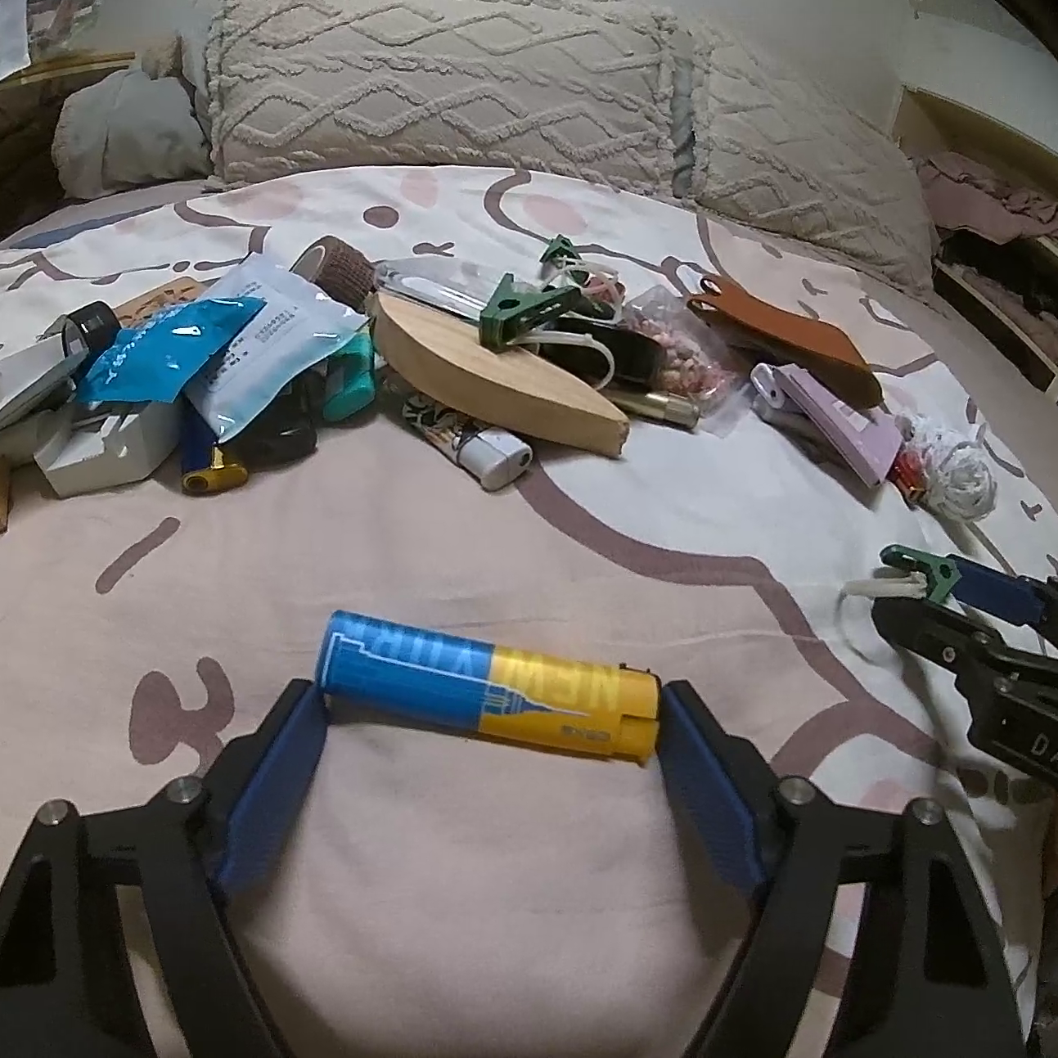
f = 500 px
[INFO] breadth of the blue-and-yellow lighter seen at (483, 691): 0.02 m
